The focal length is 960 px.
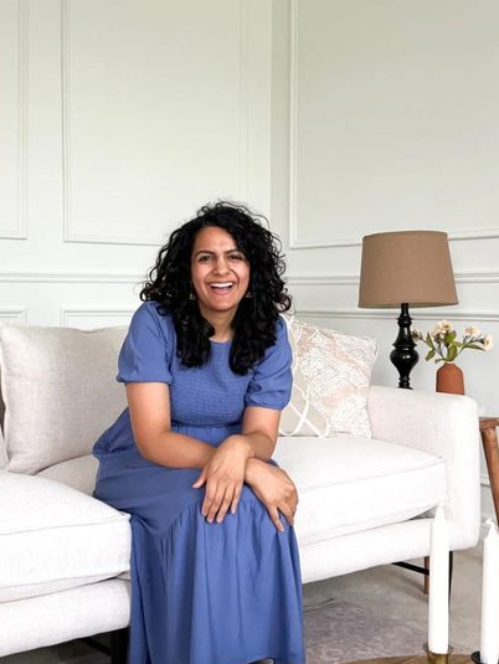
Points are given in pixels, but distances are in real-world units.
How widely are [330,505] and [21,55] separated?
2384mm

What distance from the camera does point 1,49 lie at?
3.82 m

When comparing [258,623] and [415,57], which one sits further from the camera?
[415,57]

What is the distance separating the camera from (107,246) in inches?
166

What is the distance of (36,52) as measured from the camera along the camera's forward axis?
3.92 m

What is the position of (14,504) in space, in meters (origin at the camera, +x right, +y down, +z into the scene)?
(-0.51, 0.37, 2.09)

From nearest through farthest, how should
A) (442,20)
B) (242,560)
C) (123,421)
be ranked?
(242,560) → (123,421) → (442,20)

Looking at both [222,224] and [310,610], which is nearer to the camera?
[222,224]

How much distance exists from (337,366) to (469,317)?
893mm

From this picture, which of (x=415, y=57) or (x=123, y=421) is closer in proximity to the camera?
(x=123, y=421)

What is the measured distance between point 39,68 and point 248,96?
3.72 ft

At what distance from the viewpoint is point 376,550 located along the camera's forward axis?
106 inches

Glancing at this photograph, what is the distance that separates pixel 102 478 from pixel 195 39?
2726 millimetres

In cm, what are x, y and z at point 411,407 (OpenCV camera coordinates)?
(50, 23, 300)

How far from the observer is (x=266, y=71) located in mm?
4709

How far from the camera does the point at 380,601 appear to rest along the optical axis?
294 cm

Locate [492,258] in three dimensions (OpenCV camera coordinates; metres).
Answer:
(0.92, -0.28, 3.66)

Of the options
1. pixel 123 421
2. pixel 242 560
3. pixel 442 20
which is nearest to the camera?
pixel 242 560

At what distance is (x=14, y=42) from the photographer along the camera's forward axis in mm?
3859

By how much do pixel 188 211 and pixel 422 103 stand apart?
1.20 metres

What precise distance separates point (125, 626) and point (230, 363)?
2.11 feet

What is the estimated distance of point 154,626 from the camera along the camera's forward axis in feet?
6.97

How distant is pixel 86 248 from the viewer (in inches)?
163
